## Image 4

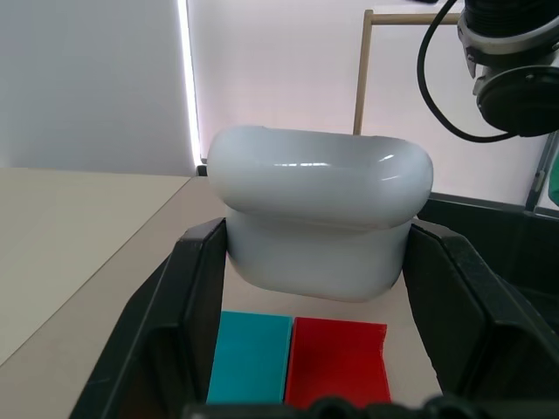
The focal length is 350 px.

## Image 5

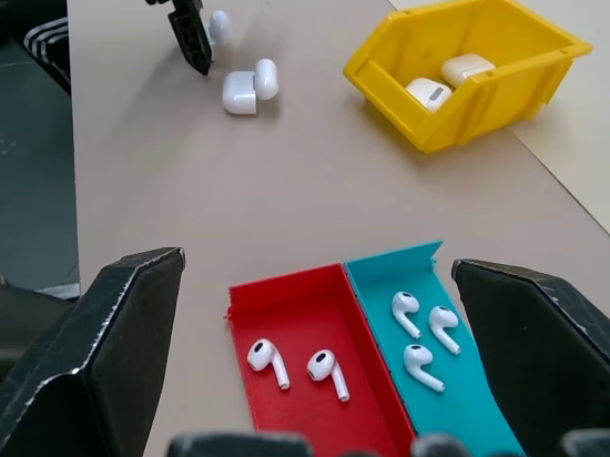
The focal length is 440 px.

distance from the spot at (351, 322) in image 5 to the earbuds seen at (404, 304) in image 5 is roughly 4 cm
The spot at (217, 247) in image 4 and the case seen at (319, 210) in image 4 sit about 3 cm from each other.
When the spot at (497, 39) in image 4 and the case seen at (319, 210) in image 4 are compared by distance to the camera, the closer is the case seen at (319, 210) in image 4.
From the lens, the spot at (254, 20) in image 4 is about 78 cm away.
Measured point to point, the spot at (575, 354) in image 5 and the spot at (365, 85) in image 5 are 36 cm apart.
